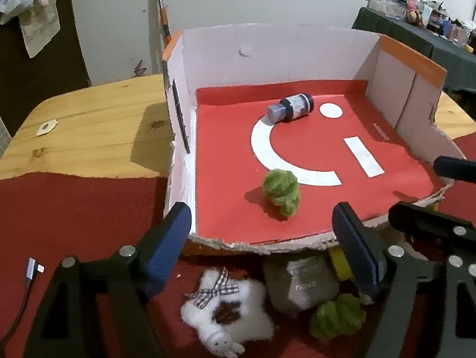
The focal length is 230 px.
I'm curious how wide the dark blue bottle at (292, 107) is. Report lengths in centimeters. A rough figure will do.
3 cm

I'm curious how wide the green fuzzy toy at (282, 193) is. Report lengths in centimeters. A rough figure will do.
3 cm

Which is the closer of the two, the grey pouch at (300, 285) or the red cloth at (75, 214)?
The grey pouch

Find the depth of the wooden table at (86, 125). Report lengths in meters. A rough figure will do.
0.26 m

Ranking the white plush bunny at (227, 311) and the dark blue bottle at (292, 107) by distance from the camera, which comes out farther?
The dark blue bottle

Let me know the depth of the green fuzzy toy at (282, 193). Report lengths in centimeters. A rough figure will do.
16 cm

